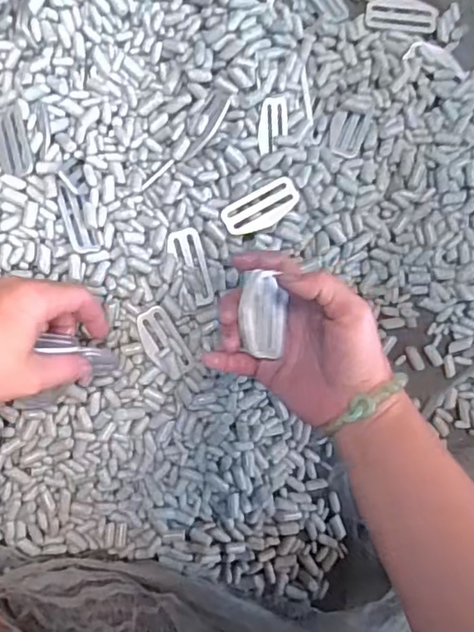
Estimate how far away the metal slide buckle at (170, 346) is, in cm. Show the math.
Edges: (142, 312), (181, 376)
Real size ≈ 5.8 cm
Size in pixels = √((181 − 142)² + (376 − 312)²) = 75 px
Focal length ≈ 550 px
Depth = focal length × real size / size in pixels = 550 × 5.8 / 75 = 42.5 cm
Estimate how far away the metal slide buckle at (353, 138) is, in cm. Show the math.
Edges: (368, 112), (344, 158)
Real size ≈ 4.2 cm
Size in pixels = √((368 − 344)² + (158 − 112)²) = 52 px
Depth = focal length × real size / size in pixels = 550 × 4.2 / 52 = 44.4 cm
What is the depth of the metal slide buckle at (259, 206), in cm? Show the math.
Edges: (226, 229), (297, 190)
Real size ≈ 6.2 cm
Size in pixels = √((297 − 226)² + (229 − 190)²) = 81 px
Depth = focal length × real size / size in pixels = 550 × 6.2 / 81 = 42.1 cm
